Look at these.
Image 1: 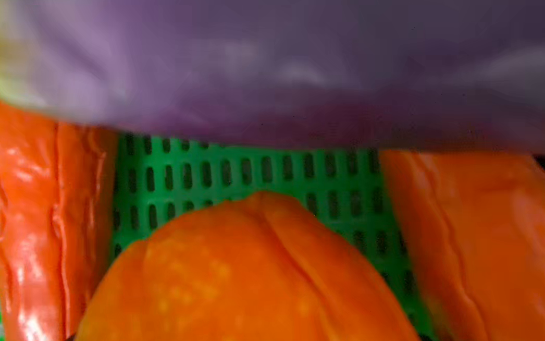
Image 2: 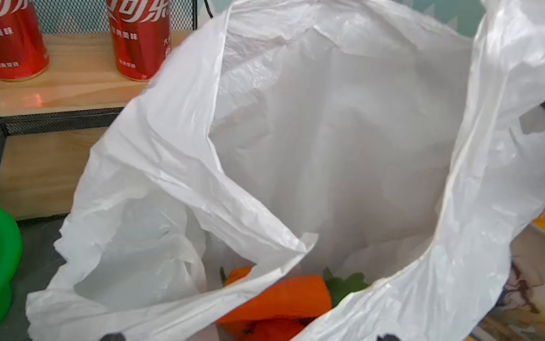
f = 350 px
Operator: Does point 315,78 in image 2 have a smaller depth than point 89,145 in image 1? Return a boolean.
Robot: False
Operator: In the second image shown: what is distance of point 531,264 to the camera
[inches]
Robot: 13.7
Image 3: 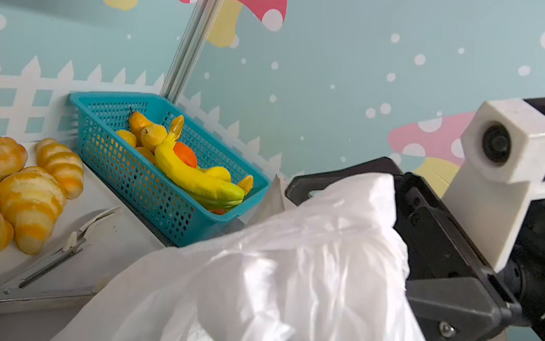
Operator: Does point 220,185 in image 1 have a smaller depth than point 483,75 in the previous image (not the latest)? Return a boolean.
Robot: True
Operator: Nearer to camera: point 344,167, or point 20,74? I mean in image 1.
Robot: point 20,74
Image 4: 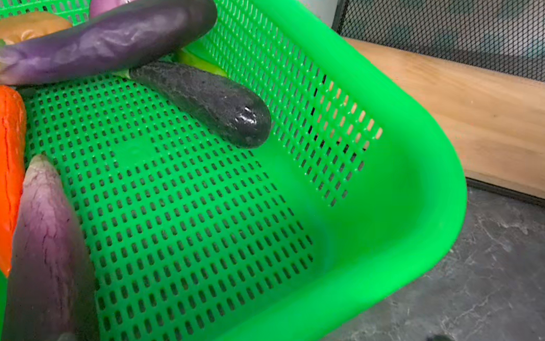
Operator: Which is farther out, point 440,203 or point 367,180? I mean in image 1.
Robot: point 367,180
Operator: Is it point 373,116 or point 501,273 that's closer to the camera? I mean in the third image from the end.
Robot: point 501,273
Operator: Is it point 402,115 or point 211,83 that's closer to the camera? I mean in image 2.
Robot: point 211,83
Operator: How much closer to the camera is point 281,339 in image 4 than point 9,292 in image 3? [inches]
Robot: 8.7
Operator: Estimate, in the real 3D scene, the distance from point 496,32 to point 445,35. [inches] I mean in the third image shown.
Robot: 2.8
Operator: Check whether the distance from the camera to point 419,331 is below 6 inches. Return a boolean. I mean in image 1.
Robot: True
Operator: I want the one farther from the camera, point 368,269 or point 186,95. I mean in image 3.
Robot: point 186,95
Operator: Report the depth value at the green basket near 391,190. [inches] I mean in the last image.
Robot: 7.5
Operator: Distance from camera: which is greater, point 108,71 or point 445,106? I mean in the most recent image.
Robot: point 445,106
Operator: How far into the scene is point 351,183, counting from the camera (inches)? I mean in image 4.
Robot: 8.8
